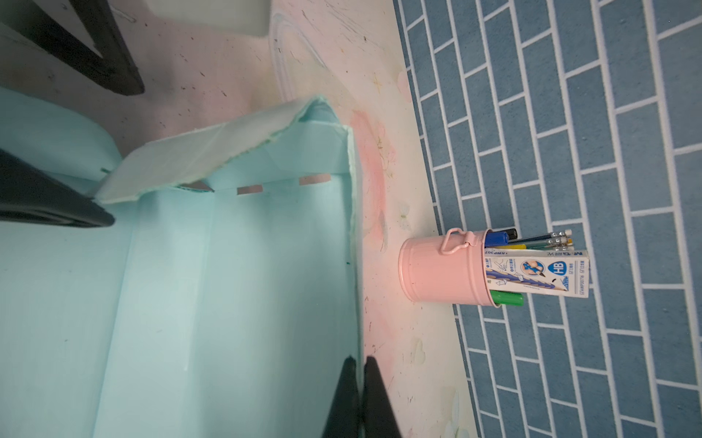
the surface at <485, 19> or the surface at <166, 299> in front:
surface at <166, 299>
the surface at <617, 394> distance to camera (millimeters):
372
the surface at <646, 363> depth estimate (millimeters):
348
